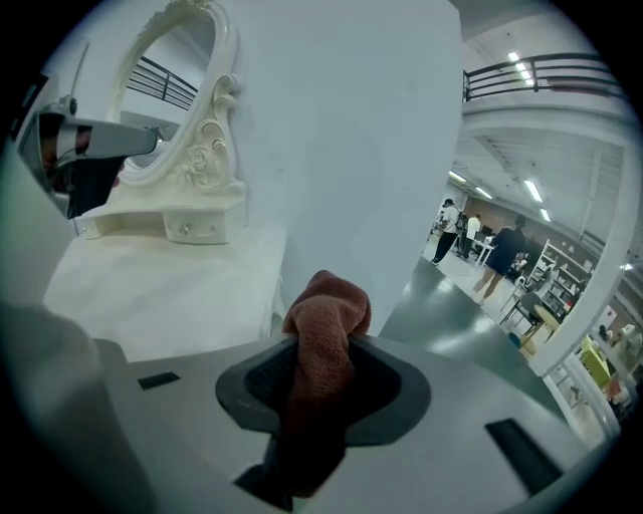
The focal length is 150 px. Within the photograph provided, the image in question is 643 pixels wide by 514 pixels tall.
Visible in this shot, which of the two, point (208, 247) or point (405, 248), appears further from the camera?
point (405, 248)

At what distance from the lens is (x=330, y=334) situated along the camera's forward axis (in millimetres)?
87

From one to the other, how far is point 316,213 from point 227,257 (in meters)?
0.283

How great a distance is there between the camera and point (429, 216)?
0.514 meters

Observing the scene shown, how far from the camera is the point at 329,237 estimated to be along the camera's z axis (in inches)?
19.62

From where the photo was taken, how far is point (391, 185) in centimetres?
44.1

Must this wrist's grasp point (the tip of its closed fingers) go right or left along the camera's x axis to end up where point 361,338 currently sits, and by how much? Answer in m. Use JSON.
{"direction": "right", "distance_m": 0.031}

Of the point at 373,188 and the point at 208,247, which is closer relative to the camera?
the point at 208,247

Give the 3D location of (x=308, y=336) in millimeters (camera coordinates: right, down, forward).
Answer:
(-9, 48, 87)

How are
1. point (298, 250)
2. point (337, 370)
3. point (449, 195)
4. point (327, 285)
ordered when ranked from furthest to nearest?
1. point (449, 195)
2. point (298, 250)
3. point (327, 285)
4. point (337, 370)

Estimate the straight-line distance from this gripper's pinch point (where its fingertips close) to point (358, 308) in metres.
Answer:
0.036

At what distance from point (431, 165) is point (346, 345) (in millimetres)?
625

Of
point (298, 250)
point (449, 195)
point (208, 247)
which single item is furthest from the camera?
point (449, 195)

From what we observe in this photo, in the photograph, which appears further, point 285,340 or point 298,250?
point 298,250

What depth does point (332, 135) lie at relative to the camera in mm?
349

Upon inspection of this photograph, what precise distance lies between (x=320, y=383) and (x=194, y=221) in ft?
1.187

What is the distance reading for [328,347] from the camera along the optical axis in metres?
0.082

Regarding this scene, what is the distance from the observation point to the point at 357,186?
430mm

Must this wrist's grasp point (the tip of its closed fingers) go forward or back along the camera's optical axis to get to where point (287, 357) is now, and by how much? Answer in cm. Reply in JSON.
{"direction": "back", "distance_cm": 2.7}

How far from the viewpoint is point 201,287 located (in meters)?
0.196

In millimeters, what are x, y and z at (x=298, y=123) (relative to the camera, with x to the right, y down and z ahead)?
(-67, -357, 323)

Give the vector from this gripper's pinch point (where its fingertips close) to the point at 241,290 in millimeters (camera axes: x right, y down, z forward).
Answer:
(-119, -4, 107)

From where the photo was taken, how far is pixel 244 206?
387mm

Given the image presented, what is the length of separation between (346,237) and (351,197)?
13.3 centimetres

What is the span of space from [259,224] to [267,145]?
0.753ft

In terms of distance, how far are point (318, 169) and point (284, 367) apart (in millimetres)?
448

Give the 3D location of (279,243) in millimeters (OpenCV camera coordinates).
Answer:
(-111, -38, 371)
